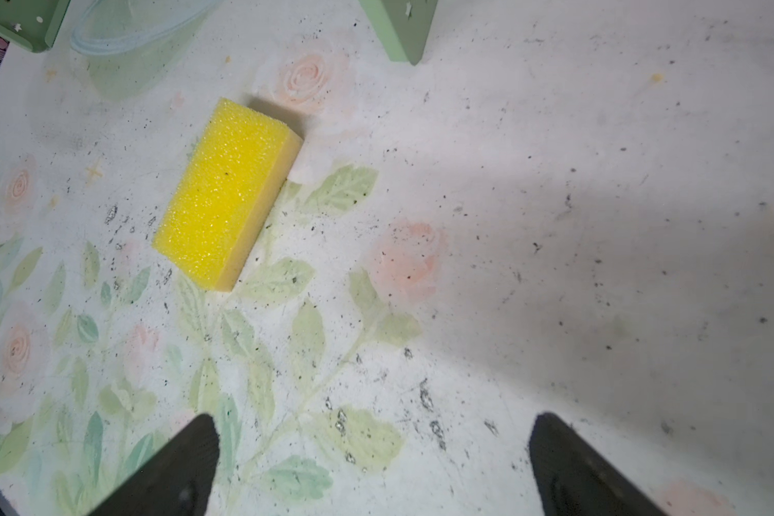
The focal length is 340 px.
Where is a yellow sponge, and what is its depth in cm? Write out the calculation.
Location: (248, 148)
Opposite edges: (187, 275), (263, 115)
Size in pixels = √((263 - 187)² + (275 - 115)²) = 177 px
Actual size ≈ 11.4 cm
Depth = focal length · actual size / size in pixels = 340 · 11.4 / 177 = 21.9 cm
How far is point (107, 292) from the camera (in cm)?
29.8
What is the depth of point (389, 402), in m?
0.19
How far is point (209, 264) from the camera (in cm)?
22.9
